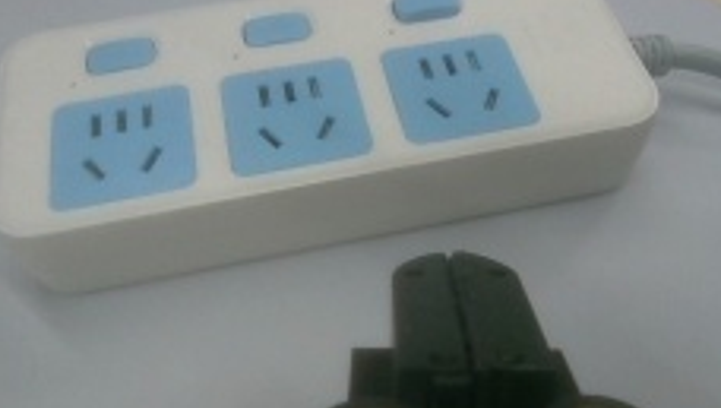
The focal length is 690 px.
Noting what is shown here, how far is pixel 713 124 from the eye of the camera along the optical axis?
0.210m

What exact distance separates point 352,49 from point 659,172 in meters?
0.096

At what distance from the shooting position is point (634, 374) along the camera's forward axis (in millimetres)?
163

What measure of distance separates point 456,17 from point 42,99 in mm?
113

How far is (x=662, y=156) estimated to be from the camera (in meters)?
0.204

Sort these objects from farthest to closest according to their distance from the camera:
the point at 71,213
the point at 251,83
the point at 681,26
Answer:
the point at 681,26, the point at 251,83, the point at 71,213

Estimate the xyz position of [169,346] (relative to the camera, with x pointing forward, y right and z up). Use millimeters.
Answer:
(173, -48, -36)

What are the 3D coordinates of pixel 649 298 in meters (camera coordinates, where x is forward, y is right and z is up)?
(0.175, 0.076, -0.025)

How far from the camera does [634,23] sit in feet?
0.782

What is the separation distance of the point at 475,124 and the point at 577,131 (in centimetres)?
2.5

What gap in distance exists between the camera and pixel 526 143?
16.9 centimetres

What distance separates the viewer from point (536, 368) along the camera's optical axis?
0.078 metres

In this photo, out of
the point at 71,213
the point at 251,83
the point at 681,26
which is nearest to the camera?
the point at 71,213

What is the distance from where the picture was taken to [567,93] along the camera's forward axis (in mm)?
177

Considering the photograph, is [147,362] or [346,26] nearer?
[147,362]

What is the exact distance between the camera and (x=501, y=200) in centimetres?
18.6

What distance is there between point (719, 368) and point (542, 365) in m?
0.111

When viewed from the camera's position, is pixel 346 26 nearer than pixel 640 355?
No

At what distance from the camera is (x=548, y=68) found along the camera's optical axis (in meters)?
0.183

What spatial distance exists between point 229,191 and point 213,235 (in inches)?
0.58

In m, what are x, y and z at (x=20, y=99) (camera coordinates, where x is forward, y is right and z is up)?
(0.183, -0.087, 0.027)

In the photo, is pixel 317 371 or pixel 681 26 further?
pixel 681 26
